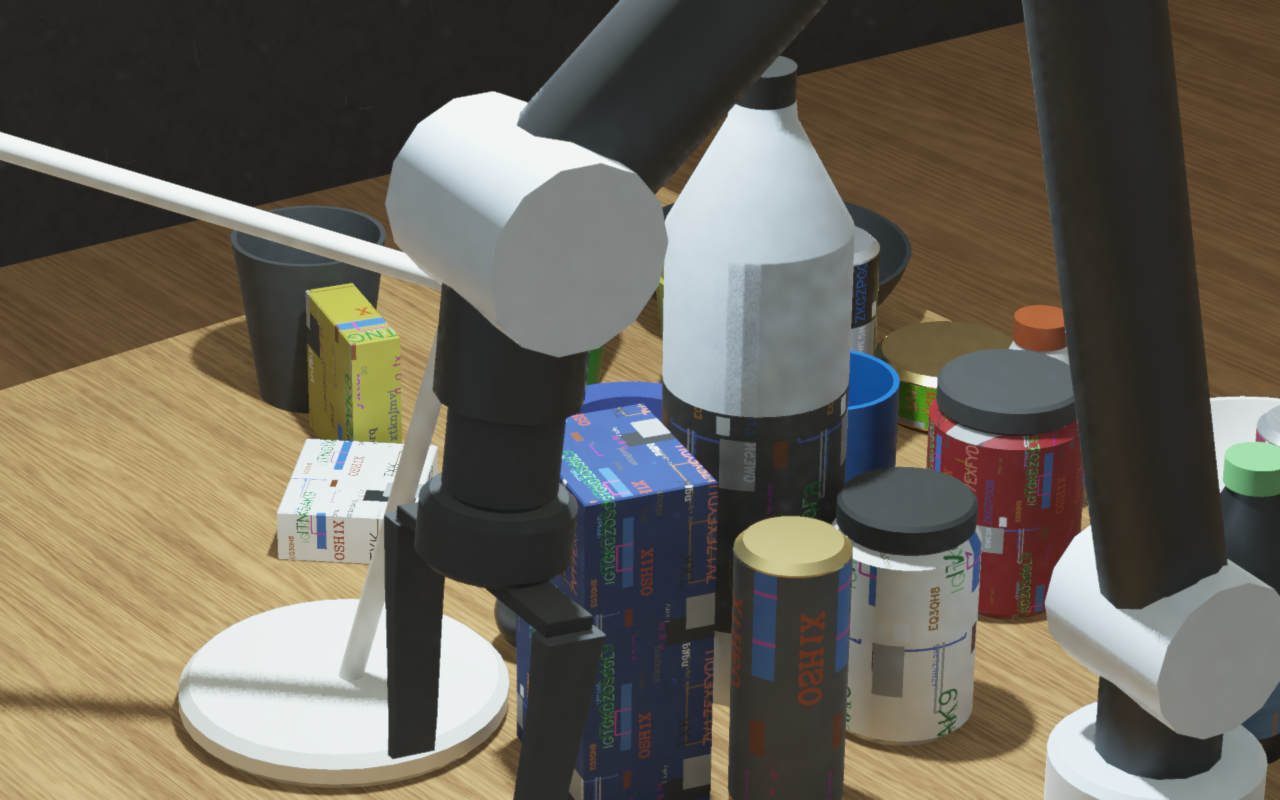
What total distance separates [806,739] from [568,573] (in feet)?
0.432

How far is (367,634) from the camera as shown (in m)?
1.724

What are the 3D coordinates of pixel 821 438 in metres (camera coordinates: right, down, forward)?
(0.085, 0.018, 1.703)

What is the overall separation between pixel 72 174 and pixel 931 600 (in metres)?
0.437

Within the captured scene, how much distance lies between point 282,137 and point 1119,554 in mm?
3166

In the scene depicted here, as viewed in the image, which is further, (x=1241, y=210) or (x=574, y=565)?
(x=1241, y=210)

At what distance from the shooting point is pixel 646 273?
135.2cm

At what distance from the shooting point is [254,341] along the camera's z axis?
6.663ft

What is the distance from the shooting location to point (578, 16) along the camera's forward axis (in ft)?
15.925

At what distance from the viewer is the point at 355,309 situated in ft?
6.442

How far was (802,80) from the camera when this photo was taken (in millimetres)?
5099

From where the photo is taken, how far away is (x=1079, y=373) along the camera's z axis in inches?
60.82

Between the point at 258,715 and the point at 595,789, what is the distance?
0.170 metres

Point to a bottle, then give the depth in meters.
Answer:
(759, 327), 1.665 meters

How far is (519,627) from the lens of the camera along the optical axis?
1.695 m

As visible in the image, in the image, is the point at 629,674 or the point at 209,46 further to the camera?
the point at 209,46

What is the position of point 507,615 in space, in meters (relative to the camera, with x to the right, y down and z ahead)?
(-0.065, 0.105, 1.779)

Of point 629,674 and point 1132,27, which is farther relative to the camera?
point 629,674

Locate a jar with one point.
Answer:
[1012,467]
